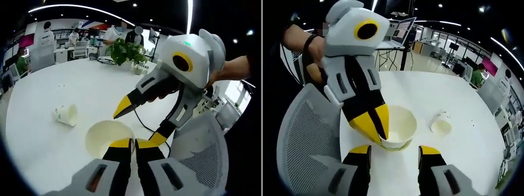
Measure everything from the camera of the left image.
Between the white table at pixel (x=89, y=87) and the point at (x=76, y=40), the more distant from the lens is the point at (x=76, y=40).
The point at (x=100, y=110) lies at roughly 32.5 cm from the camera.
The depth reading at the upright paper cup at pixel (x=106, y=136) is 13.3 cm.
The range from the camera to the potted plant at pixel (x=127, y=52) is 65.1 cm.
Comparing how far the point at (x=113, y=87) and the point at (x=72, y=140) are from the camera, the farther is the point at (x=113, y=87).
